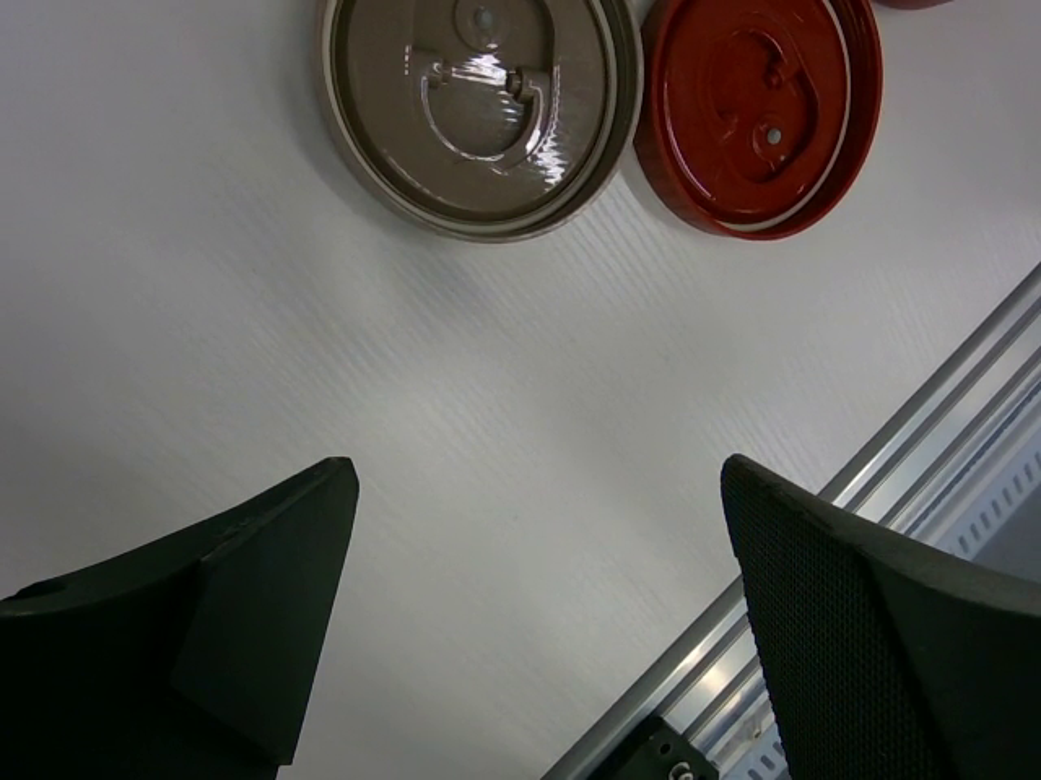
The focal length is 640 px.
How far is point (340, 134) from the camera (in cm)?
21.0
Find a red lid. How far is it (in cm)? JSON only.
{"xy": [765, 88], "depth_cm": 26.8}
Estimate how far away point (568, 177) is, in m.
0.243
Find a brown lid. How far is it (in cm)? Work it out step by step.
Pixel: (485, 112)
Edge pixels: (332, 120), (635, 120)
Span in pixels = 635 − 332 = 303 px
Actual span ≈ 11.0 cm
Distance from the camera = focal length × actual span / span in pixels = 640 × 11.0 / 303 = 23.2 cm
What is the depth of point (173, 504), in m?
0.226
